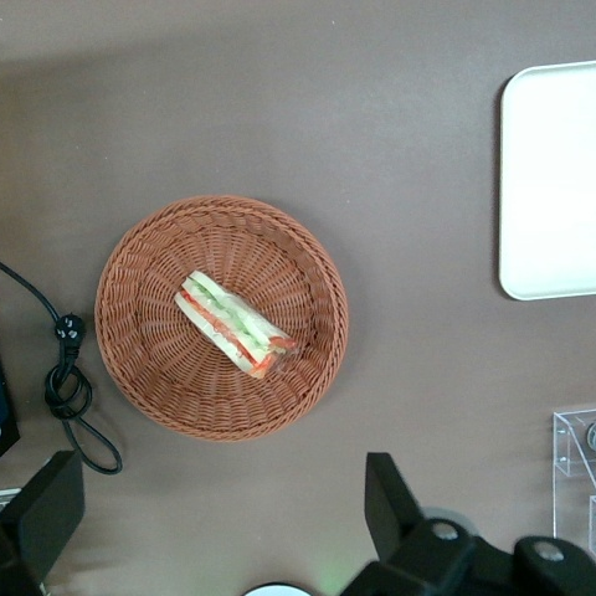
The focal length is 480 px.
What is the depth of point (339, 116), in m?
0.55
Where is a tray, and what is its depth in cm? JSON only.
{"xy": [584, 174], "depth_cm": 55.8}
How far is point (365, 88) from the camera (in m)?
0.55
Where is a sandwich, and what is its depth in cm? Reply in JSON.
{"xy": [234, 325], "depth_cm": 51.1}
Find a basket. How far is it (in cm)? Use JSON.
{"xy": [149, 323], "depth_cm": 60.0}
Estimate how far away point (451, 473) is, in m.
0.65
